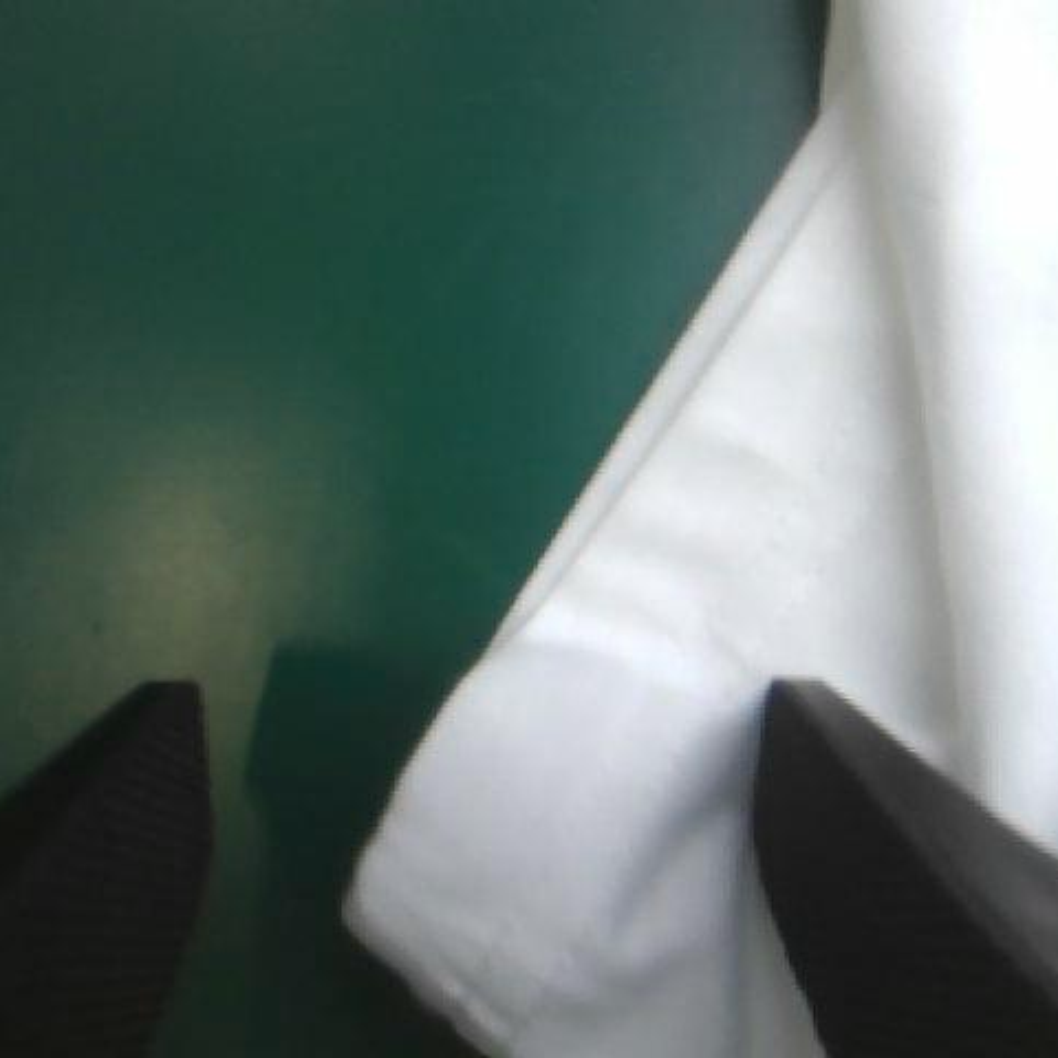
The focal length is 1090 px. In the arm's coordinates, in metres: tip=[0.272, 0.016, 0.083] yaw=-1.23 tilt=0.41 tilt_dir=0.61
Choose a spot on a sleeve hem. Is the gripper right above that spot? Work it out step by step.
Sleeve hem: at (514, 884)
Where the gripper would land: (503, 746)
Offset right in the picture ~ 0.001 m
Offset up in the picture ~ -0.015 m
Picture right, in the arm's axes = (cos(yaw), sin(yaw)) = (cos(-1.23), sin(-1.23)) = (0.334, -0.942)
Picture up, in the arm's axes = (-sin(yaw), cos(yaw)) = (0.942, 0.334)
Move = offset right * picture right + offset up * picture up = 0.001 * (0.334, -0.942) + (-0.015) * (0.942, 0.334) = (-0.014, -0.006) m
Goal = tip + move = (0.272, 0.016) + (-0.014, -0.006) = (0.258, 0.010) m
Length of the move = sqrt((-0.014)**2 + (-0.006)**2) = 0.015 m
Lined up (within 0.02 m)? 0.015 < 0.02, so yes
